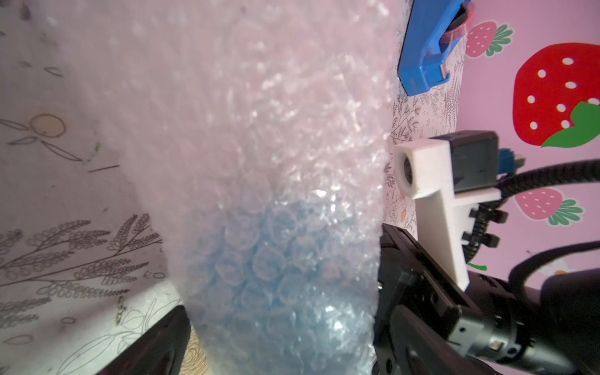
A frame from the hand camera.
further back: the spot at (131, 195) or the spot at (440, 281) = the spot at (440, 281)
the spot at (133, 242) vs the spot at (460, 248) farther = the spot at (460, 248)
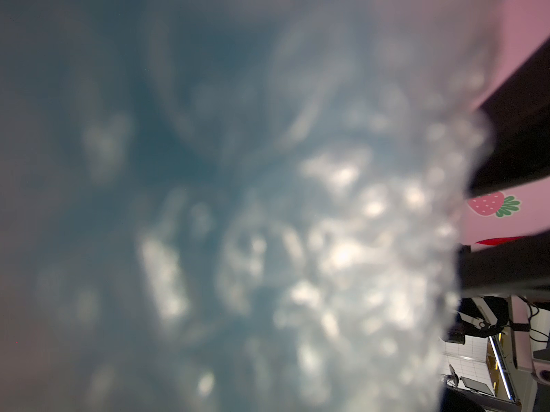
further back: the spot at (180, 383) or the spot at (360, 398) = the spot at (360, 398)
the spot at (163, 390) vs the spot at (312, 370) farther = the spot at (312, 370)
